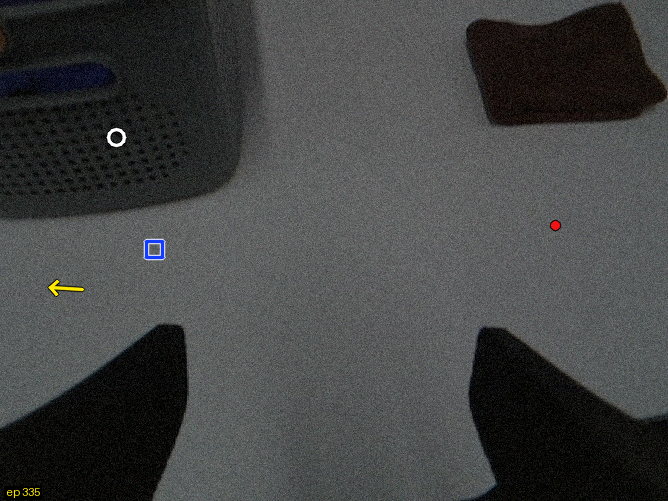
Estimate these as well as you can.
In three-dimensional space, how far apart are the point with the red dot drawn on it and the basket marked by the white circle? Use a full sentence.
Measured in 3D, the distance from the point with the red dot drawn on it to the basket marked by the white circle is 36.6cm.
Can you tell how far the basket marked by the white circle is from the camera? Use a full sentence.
The z-distance from the camera to the basket marked by the white circle is 39.0cm.
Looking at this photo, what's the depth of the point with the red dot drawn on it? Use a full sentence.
The point with the red dot drawn on it sits 44.7cm from the camera.
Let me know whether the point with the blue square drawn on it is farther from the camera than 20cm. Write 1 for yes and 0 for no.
1
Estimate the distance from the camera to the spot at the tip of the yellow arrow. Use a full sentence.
Along the camera's viewing axis, the spot at the tip of the yellow arrow is 41.5cm out.
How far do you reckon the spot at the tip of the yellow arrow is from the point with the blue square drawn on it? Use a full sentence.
The vector from the spot at the tip of the yellow arrow to the point with the blue square drawn on it has a length of 8.3cm.
